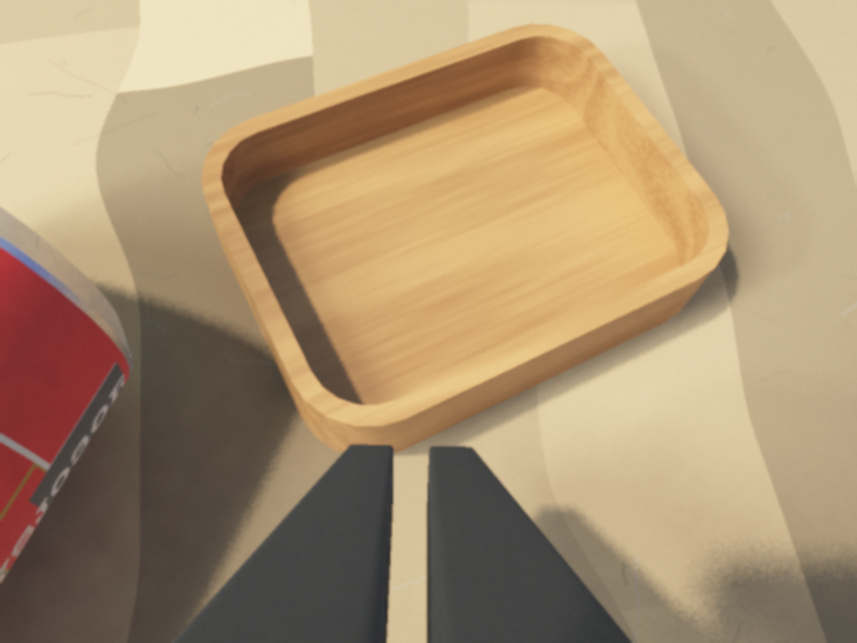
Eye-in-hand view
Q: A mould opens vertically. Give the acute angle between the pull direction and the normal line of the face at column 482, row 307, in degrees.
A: 0°
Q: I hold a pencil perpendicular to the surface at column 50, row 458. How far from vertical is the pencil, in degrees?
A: 89°
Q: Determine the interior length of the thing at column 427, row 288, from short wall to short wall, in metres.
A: 0.076 m
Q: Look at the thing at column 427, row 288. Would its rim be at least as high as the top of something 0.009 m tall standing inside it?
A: yes
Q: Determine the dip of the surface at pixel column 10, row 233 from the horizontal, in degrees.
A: 62°
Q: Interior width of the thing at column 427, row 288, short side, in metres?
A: 0.057 m
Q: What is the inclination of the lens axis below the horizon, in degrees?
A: 64°
